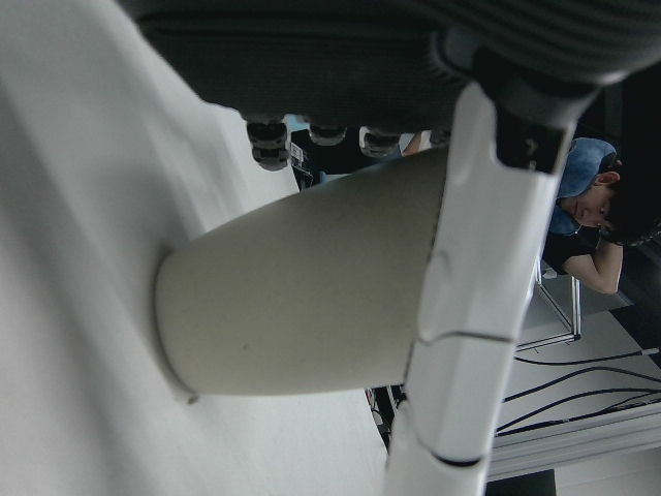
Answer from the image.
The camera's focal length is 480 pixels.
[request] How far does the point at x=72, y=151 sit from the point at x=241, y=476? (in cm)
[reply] ~13.7 centimetres
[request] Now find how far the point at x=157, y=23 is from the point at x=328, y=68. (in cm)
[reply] ~2.8 centimetres
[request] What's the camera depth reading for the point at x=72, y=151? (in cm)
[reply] ~13.4 centimetres
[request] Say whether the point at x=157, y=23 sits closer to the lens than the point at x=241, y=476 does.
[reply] yes
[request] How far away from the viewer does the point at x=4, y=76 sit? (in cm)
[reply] ~11.4 centimetres
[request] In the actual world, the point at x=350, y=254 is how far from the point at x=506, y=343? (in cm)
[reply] ~5.8 centimetres
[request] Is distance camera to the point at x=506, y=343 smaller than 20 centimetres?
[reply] yes
